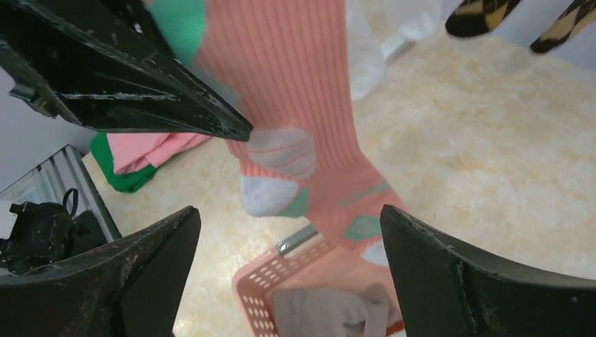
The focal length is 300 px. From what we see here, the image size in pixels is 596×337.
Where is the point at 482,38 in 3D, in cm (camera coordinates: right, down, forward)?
(32.9, -23.6, 53.6)

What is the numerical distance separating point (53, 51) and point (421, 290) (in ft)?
0.534

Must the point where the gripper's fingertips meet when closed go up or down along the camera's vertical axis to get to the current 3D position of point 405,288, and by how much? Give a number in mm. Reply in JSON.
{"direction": "down", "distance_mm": 26}

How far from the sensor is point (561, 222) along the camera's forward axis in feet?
1.194

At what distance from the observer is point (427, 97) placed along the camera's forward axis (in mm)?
500

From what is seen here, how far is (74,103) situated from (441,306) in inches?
6.41

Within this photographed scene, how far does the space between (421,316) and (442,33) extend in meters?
0.599

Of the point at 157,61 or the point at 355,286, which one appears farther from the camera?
the point at 355,286

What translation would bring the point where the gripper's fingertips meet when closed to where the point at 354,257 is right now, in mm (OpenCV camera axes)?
(78, 93, 248)

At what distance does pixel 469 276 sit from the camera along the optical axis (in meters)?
0.075

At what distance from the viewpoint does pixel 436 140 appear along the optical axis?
0.458m

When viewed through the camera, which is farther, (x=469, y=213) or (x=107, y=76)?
(x=469, y=213)

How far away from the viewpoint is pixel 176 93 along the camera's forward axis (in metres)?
0.127

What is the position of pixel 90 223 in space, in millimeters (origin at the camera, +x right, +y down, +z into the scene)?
(-357, 91, 516)

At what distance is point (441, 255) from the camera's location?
8.9 centimetres

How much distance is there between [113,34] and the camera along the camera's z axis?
10.5 centimetres

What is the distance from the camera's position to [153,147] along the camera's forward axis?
1.745 ft

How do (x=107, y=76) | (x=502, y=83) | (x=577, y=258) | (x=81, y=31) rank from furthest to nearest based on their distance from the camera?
(x=502, y=83) → (x=577, y=258) → (x=107, y=76) → (x=81, y=31)

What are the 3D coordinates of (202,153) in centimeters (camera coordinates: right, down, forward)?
(-17.6, -3.2, 55.6)

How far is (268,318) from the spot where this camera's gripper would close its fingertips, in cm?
26.8

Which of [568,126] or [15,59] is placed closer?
[15,59]

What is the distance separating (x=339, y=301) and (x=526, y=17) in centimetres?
53.2

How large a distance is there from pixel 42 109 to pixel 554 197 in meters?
0.506

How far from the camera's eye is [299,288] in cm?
38.7

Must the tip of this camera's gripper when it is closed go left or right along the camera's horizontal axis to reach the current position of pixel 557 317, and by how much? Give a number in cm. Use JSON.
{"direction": "right", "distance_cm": 4.8}

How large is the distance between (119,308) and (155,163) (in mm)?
496

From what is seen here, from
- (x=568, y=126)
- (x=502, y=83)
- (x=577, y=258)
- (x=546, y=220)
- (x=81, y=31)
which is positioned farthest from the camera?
(x=502, y=83)
